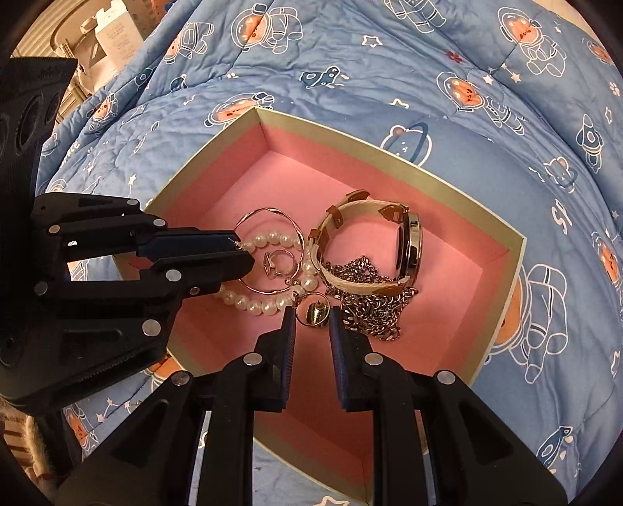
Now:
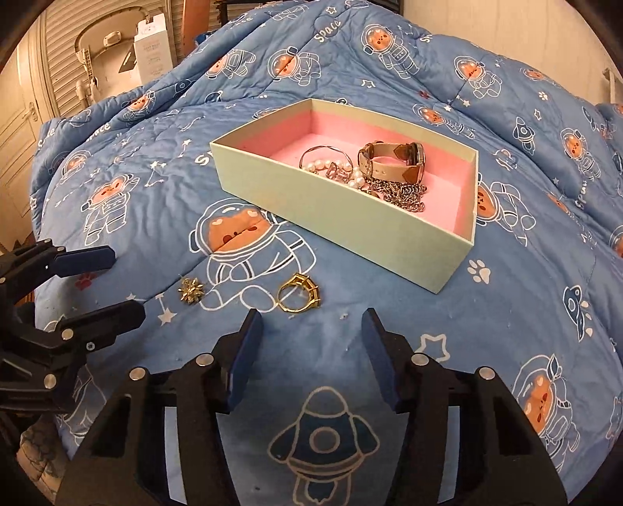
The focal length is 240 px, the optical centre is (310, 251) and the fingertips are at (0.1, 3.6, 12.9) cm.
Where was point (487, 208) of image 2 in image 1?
[509, 322]
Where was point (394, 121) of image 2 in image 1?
[383, 155]
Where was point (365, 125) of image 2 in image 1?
[340, 153]
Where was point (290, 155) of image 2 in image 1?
[231, 208]
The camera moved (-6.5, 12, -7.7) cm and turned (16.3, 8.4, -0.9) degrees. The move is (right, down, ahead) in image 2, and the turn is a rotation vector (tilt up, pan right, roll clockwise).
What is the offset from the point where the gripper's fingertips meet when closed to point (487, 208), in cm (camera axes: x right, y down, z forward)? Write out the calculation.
In image 1: (509, 322)
Lens distortion: too large to triangulate
Depth by eye ≈ 18.6 cm
Right of the camera ≈ 17.4 cm
Down from the camera ≈ -4.2 cm
Offset = (right, down, depth) - fingertips = (17.4, -4.2, 18.6) - (0.1, 3.6, 12.9) = (17.3, -7.8, 5.7) cm
Between the fingers? no
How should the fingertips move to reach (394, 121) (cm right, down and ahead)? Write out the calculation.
In image 1: (383, 155)
Lens distortion: too large to triangulate
Depth by eye ≈ 21.3 cm
Right of the camera ≈ 8.7 cm
Down from the camera ≈ -13.6 cm
Offset = (right, down, depth) - fingertips = (8.7, -13.6, 21.3) - (0.1, 3.6, 12.9) = (8.6, -17.2, 8.4) cm
Between the fingers? no
